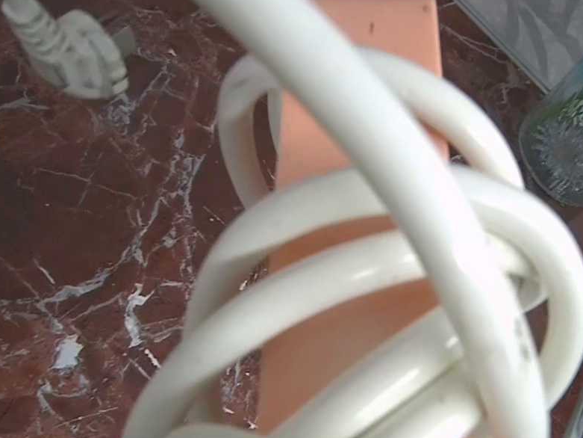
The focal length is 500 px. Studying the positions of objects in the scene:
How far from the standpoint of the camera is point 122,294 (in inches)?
14.32

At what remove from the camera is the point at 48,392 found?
1.065 feet

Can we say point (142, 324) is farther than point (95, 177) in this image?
No

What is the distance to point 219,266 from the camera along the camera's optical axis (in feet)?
0.251

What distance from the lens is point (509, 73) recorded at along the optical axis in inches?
23.69

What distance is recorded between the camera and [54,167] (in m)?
0.395

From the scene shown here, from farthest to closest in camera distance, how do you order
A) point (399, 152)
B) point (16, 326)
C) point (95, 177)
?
1. point (95, 177)
2. point (16, 326)
3. point (399, 152)

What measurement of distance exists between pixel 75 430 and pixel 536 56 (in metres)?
0.692

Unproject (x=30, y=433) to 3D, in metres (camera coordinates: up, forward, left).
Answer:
(-0.120, 0.311, 0.150)

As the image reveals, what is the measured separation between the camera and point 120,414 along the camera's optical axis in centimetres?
32.7

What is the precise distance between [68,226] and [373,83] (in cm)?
36.0

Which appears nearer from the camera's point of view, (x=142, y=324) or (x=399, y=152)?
(x=399, y=152)

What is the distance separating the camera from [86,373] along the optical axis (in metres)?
0.334

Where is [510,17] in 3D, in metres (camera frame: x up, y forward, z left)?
(0.258, 0.688, -0.307)

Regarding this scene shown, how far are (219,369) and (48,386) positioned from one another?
30.3cm

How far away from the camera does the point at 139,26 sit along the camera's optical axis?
1.557 ft

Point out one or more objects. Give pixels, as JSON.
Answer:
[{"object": "plug", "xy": [77, 58]}, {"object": "orange power strip", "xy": [387, 38]}]
